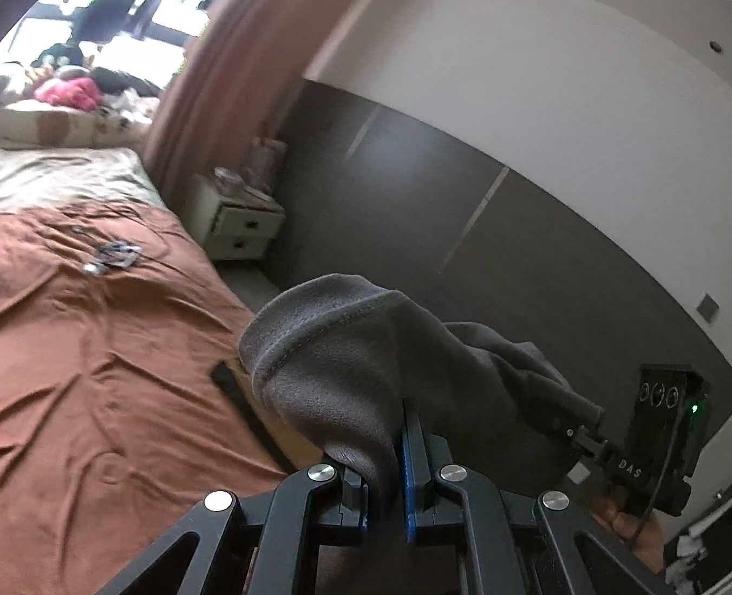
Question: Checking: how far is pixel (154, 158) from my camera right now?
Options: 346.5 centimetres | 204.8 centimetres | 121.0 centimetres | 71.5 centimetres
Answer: 121.0 centimetres

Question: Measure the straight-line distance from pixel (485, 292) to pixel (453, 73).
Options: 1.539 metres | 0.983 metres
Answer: 0.983 metres

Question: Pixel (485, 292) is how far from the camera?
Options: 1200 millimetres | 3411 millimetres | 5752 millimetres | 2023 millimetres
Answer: 1200 millimetres

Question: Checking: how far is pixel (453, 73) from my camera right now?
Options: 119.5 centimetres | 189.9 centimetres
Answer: 119.5 centimetres

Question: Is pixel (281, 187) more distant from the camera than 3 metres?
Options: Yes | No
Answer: No

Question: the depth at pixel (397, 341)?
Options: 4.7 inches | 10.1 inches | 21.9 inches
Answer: 4.7 inches

